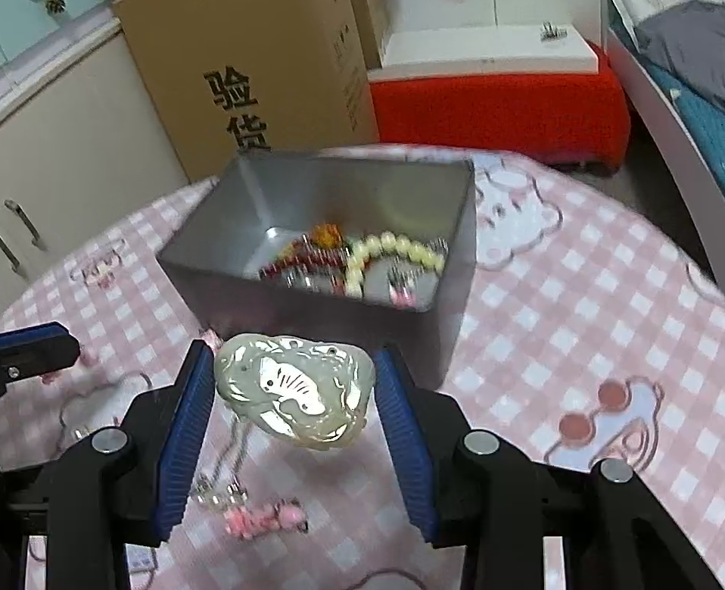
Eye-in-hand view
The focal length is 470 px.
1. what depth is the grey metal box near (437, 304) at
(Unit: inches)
Depth: 6.9 inches.
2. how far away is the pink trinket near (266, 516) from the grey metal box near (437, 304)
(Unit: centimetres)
It comes to 11.7 centimetres.
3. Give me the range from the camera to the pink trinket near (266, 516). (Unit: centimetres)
18.8 centimetres or so.
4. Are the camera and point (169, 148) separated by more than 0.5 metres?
yes
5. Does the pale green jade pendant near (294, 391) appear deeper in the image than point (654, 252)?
no
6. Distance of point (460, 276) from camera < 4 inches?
no
